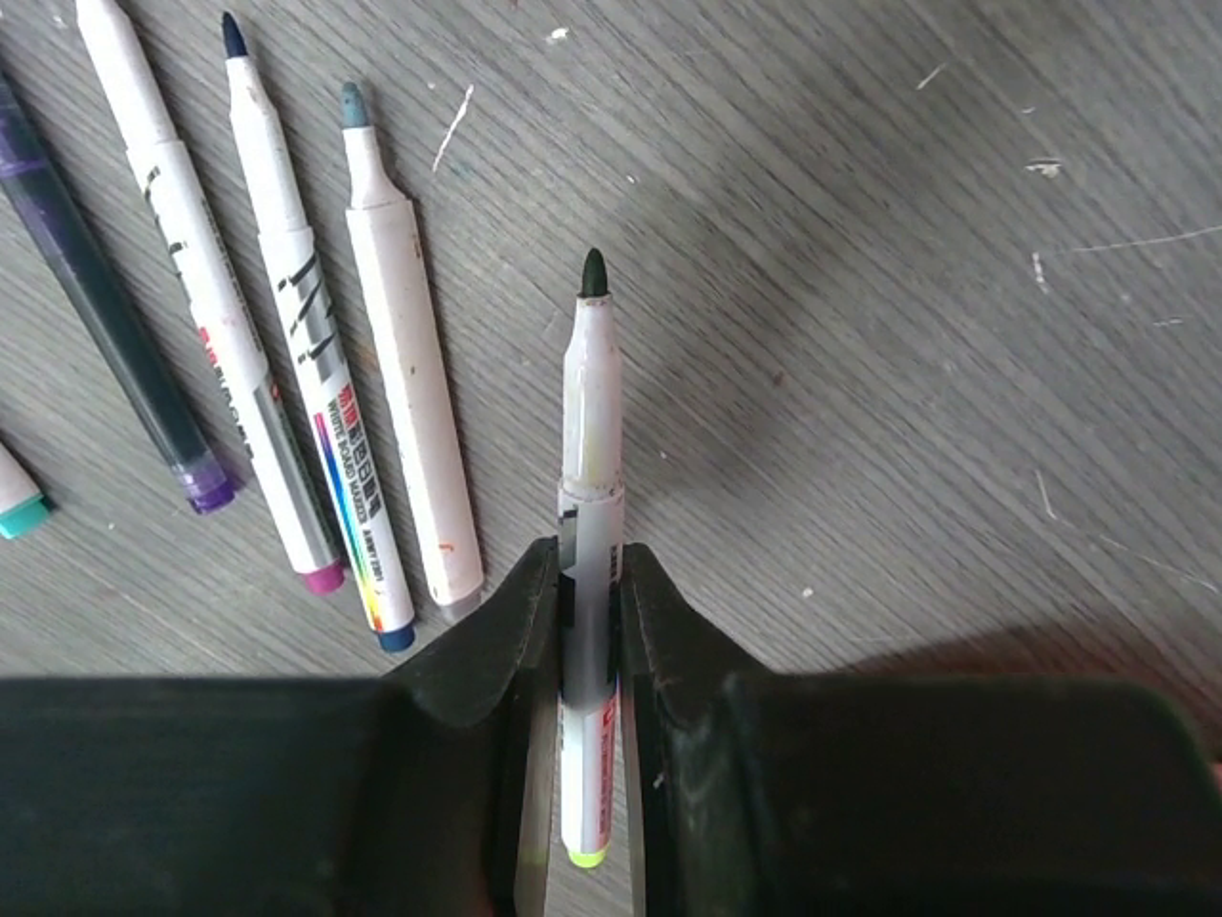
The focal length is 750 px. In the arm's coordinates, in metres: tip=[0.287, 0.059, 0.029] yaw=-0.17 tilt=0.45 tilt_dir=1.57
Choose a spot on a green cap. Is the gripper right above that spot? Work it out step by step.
Green cap: at (27, 514)
Where the gripper would land: (589, 557)
Offset right in the picture ≈ -0.139 m
Offset up in the picture ≈ -0.006 m, after correcting for the viewing angle (in raw pixels, the point is above the landing spot)
Picture right, in the arm's axes = (cos(yaw), sin(yaw)) = (cos(-0.17), sin(-0.17)) = (0.986, -0.169)
Picture up, in the arm's axes = (-sin(yaw), cos(yaw)) = (0.169, 0.986)
Move = offset right × picture right + offset up × picture up = -0.139 × (0.986, -0.169) + (-0.006) × (0.169, 0.986) = (-0.138, 0.018) m
New position = tip + move = (0.287, 0.059) + (-0.138, 0.018) = (0.149, 0.077) m
Length of the move = √((-0.138)² + 0.018²) = 0.139 m
Lined up (within 0.02 m)? 0.139 ≥ 0.02, so no
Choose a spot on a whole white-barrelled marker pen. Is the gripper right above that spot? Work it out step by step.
Whole white-barrelled marker pen: at (287, 237)
Where the gripper would land: (589, 557)
Offset right in the picture ≈ -0.058 m
Offset up in the picture ≈ 0.060 m
Picture right, in the arm's axes = (cos(yaw), sin(yaw)) = (cos(-0.17), sin(-0.17)) = (0.986, -0.169)
Picture up, in the arm's axes = (-sin(yaw), cos(yaw)) = (0.169, 0.986)
Move = offset right × picture right + offset up × picture up = -0.058 × (0.986, -0.169) + 0.060 × (0.169, 0.986) = (-0.047, 0.069) m
New position = tip + move = (0.287, 0.059) + (-0.047, 0.069) = (0.240, 0.128) m
Length of the move = √((-0.047)² + 0.069²) = 0.083 m
Lined up (within 0.02 m)? 0.083 ≥ 0.02, so no
